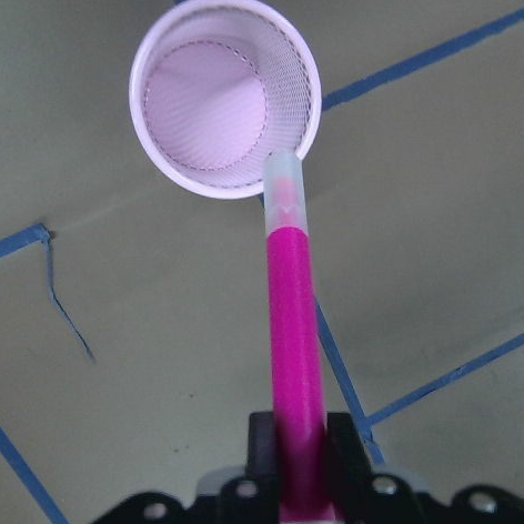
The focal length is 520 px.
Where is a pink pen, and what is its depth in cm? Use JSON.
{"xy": [298, 399], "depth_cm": 15.3}
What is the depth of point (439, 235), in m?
0.395
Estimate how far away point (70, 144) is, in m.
0.323
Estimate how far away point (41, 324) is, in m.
0.347
